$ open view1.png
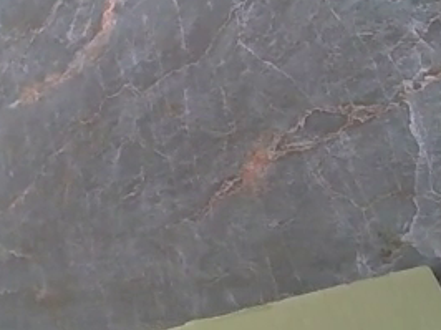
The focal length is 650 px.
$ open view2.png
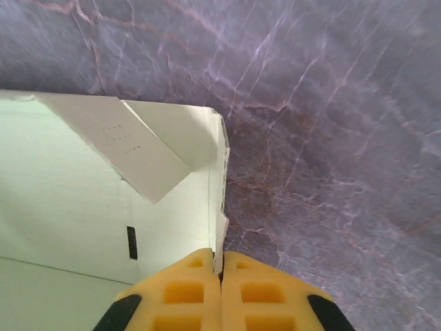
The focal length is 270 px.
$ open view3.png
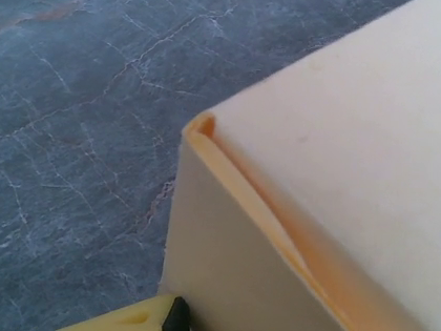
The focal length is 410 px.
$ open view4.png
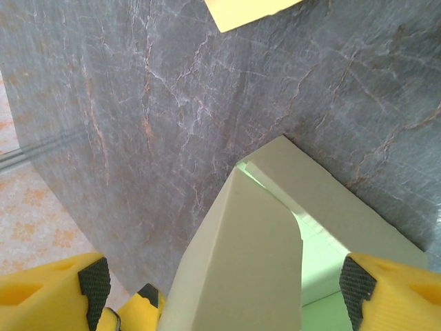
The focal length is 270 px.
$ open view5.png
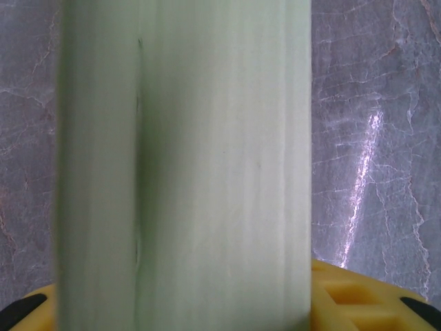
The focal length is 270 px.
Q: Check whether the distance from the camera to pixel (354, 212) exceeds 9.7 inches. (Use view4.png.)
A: no
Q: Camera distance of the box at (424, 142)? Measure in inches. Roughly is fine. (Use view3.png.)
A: Around 2 inches.
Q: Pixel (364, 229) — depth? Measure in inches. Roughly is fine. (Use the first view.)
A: It's roughly 8 inches from the lens.
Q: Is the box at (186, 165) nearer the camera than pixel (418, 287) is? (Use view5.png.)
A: yes
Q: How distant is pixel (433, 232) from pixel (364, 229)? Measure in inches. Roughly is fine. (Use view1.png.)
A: Close to 1 inch.
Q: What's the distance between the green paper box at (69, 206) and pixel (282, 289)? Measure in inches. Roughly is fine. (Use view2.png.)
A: roughly 5 inches
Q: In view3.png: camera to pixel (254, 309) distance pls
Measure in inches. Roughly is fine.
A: That's 3 inches.
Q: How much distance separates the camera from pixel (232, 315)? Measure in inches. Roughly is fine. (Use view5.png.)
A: Pixel (232, 315) sits about 2 inches away.
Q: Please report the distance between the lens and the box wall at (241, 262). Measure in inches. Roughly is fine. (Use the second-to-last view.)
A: That's 4 inches.
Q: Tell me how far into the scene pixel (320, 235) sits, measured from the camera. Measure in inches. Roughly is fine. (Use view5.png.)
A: Roughly 6 inches from the viewpoint.
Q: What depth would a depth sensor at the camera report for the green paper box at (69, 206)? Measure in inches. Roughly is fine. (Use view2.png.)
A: I'd say 6 inches.
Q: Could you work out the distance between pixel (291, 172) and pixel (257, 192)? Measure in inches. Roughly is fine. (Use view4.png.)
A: Roughly 1 inch.
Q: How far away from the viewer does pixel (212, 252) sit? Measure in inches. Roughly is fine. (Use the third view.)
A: Depth: 3 inches.
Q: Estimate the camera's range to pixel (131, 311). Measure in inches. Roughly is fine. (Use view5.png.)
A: Roughly 2 inches from the viewpoint.
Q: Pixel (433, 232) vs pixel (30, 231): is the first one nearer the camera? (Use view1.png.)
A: yes
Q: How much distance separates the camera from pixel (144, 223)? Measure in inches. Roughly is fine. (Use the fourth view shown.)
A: Estimated at 15 inches.
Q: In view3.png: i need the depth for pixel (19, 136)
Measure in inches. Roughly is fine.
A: 6 inches or so.
